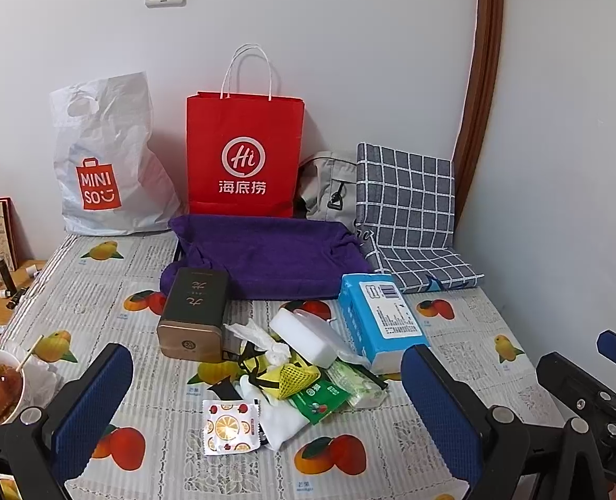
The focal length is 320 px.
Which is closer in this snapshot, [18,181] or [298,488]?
[298,488]

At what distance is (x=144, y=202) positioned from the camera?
0.545m

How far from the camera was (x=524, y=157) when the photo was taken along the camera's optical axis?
63.3 cm

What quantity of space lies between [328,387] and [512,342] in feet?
1.335

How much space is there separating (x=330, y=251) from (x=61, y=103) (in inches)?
23.34

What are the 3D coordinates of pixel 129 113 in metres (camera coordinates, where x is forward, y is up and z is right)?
(0.445, 0.235, -0.293)

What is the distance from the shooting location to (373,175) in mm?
636

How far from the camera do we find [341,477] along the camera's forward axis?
0.935ft

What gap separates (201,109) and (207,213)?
22.5 cm

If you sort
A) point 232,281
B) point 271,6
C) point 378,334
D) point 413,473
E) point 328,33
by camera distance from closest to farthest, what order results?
1. point 413,473
2. point 378,334
3. point 232,281
4. point 271,6
5. point 328,33

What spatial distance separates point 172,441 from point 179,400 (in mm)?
55

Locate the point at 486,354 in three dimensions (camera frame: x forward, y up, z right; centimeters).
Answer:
(47.7, -17.7, 31.6)

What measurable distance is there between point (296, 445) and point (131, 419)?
7.53 inches

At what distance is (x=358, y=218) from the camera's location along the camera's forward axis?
0.641 meters

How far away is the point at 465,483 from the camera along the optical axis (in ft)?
0.922

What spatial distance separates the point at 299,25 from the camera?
23.12 inches

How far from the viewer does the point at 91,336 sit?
1.204 ft

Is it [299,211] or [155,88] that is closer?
[155,88]

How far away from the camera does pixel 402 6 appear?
0.595 meters

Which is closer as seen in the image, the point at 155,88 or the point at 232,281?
the point at 232,281

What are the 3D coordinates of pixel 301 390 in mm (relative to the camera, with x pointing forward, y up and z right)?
(345, -161, -4)

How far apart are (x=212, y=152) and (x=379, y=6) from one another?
536 mm

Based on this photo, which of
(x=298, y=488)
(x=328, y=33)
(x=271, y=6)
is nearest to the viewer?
(x=298, y=488)
